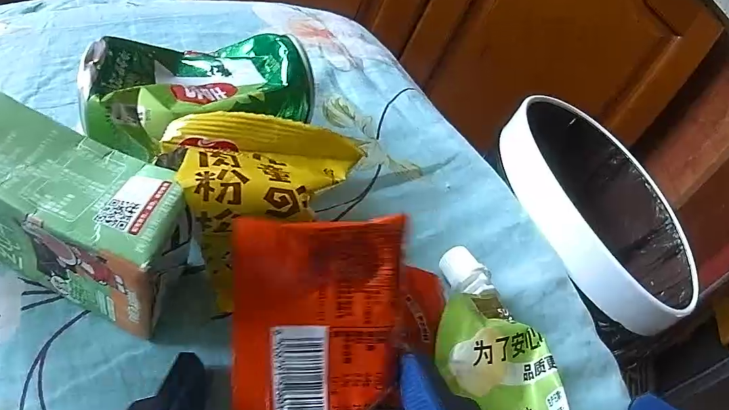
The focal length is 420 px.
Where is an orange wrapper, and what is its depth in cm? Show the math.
Location: (317, 324)
Opposite edges: (231, 335), (397, 338)
Apparent size = sqrt((397 - 231)^2 + (338 - 335)^2) = 166 px
Actual size: about 4.5 cm
Distance = focal length * actual size / apparent size = 420 * 4.5 / 166 = 11.4 cm
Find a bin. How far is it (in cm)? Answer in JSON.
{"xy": [589, 236], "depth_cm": 18.2}
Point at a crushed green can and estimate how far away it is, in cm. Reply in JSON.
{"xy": [196, 88], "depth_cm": 14.0}
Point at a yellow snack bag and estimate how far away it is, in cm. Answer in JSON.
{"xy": [257, 183], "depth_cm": 10.7}
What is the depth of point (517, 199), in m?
0.210
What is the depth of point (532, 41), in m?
0.535
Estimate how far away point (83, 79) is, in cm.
11.9
